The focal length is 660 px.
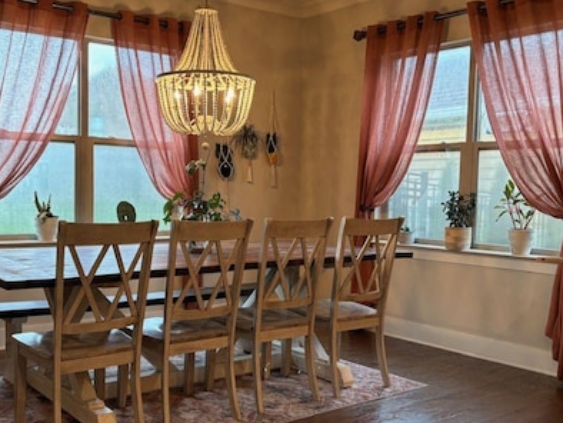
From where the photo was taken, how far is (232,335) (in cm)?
321

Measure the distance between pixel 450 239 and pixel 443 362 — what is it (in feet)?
2.90

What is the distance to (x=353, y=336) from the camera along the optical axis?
206 inches

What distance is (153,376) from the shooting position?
347 centimetres

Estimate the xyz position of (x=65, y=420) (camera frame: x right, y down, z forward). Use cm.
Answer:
(-105, 101, 309)

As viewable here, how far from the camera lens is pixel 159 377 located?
137 inches

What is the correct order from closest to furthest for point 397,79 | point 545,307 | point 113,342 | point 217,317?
point 113,342 < point 217,317 < point 545,307 < point 397,79

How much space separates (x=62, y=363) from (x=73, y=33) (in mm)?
2766

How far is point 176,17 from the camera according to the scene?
5.21 metres

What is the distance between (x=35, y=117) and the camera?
4447 millimetres

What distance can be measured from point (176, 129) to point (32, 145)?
52.9 inches

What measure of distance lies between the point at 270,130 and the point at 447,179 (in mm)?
1671

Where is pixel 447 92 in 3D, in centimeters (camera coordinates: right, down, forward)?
(123, -89, 498)

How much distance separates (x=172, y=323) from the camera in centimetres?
322

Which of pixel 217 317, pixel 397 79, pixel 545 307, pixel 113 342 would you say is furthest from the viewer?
pixel 397 79

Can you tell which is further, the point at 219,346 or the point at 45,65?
the point at 45,65

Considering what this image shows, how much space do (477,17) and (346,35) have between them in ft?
4.45

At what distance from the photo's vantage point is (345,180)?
18.6 feet

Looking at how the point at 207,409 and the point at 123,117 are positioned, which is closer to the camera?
the point at 207,409

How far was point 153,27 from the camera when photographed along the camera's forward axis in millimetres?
4966

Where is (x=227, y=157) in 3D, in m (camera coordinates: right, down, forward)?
(-0.46, -0.45, 5.54)

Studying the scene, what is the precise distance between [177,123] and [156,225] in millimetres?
1028

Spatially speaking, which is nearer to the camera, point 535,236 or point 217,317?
point 217,317
